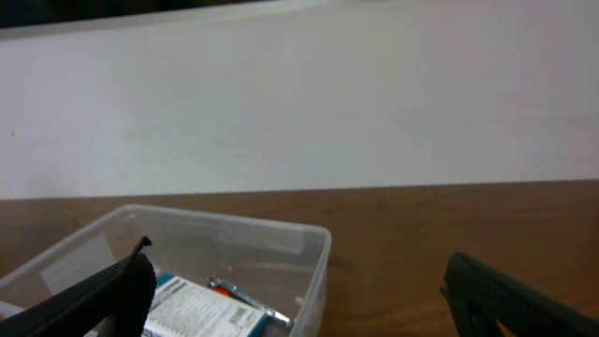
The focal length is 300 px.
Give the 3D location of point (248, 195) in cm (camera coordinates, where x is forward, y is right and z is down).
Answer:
(66.4, -10.5, 6.1)

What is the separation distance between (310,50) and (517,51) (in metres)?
0.358

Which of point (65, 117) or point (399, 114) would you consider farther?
point (65, 117)

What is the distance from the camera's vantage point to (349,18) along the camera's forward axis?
1.711ft

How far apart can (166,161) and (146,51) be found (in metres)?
0.227

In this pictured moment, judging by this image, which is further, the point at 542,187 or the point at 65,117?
the point at 65,117

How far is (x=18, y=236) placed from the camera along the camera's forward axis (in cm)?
57.7

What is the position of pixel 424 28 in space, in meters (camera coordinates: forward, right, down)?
(0.518, 0.219, -0.238)

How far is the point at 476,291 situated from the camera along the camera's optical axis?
3.07 inches

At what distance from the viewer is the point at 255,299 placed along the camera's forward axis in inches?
15.02

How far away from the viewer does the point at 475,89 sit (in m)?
0.550

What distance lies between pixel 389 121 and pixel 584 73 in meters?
0.336

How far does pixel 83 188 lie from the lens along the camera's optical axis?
0.711m

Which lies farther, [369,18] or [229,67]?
[229,67]

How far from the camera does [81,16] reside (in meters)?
0.581

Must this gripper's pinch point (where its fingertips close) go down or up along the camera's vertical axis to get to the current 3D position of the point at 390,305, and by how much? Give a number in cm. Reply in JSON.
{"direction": "down", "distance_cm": 13.0}

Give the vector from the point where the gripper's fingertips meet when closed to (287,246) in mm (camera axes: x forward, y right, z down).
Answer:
(274, -11, 62)

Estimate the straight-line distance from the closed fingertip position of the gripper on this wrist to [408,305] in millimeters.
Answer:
321

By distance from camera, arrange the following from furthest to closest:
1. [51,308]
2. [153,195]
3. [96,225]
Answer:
[153,195]
[96,225]
[51,308]

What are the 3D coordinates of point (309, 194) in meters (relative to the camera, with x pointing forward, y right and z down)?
(0.646, 0.027, 0.057)

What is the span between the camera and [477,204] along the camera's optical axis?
1.810 feet

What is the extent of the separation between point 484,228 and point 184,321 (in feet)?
1.487

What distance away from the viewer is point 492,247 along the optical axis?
0.440 m

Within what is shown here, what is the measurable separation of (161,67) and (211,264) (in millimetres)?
389

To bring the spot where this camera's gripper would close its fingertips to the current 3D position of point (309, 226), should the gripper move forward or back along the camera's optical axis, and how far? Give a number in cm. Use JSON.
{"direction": "forward", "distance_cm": 25.8}

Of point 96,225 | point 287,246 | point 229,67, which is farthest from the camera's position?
point 229,67

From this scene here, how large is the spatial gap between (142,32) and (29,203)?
50.9cm
